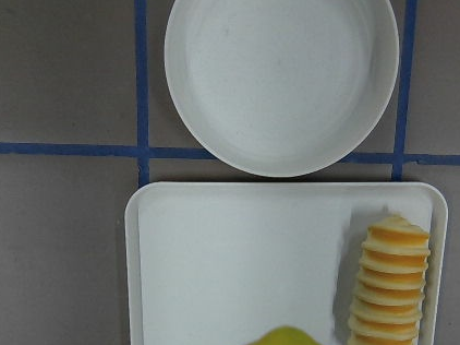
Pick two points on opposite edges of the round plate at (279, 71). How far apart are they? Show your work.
Physical size ≈ 19.5 cm
Opposite edges: (166, 75), (396, 75)
Size in the image = 396 - 166 = 230 px
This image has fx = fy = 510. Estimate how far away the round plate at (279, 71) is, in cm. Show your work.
Distance = focal length * physical size / size in the image = 510 * 19.5 / 230 = 43.2 cm
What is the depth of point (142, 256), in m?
0.48
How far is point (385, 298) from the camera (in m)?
0.47
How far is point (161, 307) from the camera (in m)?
0.50
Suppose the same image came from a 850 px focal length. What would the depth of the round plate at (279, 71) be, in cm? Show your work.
Distance = focal length * physical size / size in the image = 850 * 19.5 / 230 = 72.1 cm
